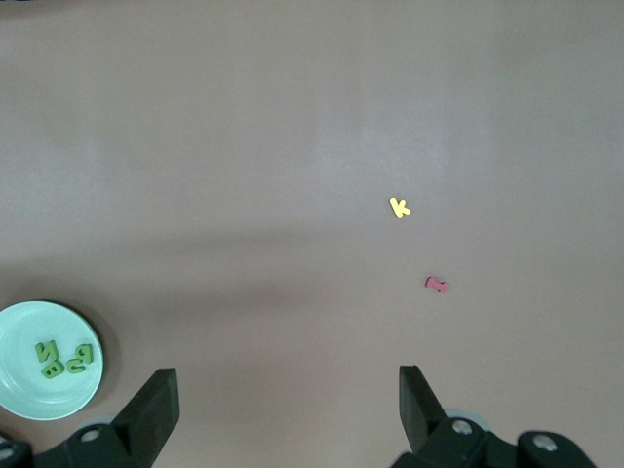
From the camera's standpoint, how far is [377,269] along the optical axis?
0.600 metres

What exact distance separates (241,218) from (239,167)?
0.080 meters

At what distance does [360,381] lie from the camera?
62.2 centimetres

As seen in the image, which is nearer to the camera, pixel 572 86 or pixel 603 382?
pixel 572 86

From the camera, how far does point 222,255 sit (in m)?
0.602

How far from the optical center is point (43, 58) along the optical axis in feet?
1.877

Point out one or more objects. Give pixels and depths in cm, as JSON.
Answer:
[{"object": "green plate", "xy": [20, 380], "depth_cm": 62.0}]

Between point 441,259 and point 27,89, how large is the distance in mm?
696

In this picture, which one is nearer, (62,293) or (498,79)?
(498,79)

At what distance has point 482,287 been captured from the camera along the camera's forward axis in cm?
60.1

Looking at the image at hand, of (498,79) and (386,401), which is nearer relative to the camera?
(498,79)

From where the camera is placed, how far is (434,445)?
0.098 m

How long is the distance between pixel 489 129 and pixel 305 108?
0.284 m

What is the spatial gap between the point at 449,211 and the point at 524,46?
26.8 centimetres

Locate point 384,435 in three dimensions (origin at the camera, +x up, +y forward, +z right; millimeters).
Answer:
(-337, 632, 119)

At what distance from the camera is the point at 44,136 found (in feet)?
1.919

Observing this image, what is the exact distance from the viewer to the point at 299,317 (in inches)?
24.06

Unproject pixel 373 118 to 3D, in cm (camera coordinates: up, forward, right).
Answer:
(17.9, 57.5, 9.2)
